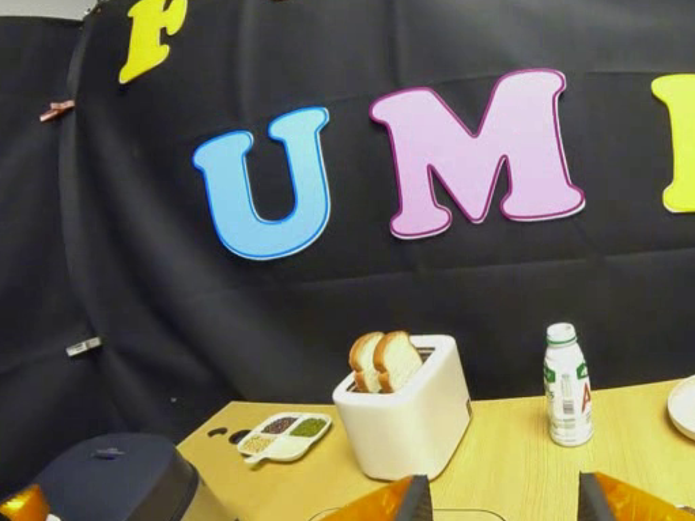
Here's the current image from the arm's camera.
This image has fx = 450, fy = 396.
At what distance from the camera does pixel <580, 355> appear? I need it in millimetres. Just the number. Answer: 489
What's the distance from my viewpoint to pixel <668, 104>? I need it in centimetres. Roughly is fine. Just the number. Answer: 60
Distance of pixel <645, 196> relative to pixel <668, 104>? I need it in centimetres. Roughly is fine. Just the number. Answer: 21
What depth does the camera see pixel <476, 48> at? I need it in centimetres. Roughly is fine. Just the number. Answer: 71
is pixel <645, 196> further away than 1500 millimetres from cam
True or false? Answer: false
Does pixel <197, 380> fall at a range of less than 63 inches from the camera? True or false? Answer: true
